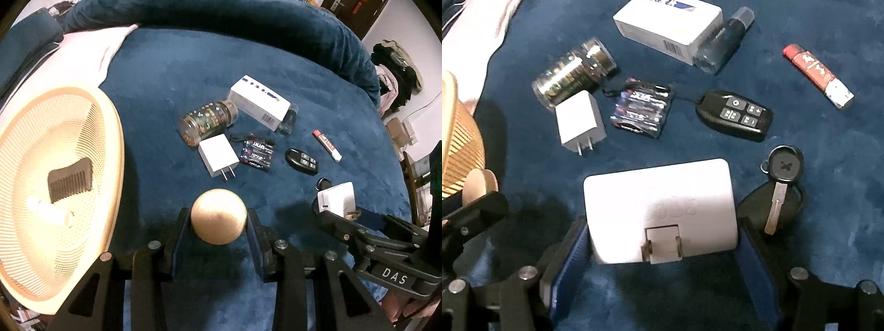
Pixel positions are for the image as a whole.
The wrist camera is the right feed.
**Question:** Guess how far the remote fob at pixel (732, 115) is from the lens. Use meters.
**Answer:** Its depth is about 0.201 m.

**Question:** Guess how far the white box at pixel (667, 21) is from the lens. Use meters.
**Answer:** Its depth is about 0.236 m.

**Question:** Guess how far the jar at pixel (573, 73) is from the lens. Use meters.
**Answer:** Its depth is about 0.236 m.

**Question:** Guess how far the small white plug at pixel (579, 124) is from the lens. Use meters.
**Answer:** Its depth is about 0.232 m.

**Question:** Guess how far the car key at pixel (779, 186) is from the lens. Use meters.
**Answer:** Its depth is about 0.176 m.

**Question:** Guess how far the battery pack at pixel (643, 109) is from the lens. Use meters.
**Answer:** Its depth is about 0.230 m.

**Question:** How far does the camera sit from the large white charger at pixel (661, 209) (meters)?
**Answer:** 0.107 m, roughly.

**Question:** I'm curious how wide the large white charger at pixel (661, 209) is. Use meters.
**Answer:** Something like 0.041 m.

